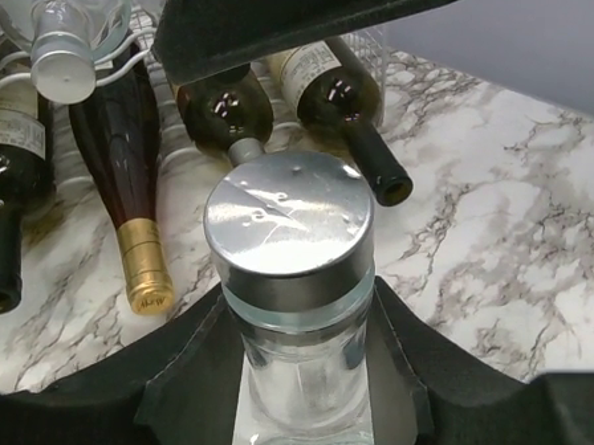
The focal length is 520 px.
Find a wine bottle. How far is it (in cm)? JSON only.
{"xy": [224, 109], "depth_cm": 41.8}
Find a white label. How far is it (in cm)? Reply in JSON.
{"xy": [7, 119], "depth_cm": 39.0}
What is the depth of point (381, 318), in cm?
11.3
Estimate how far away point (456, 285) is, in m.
0.373
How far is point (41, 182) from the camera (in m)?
0.382
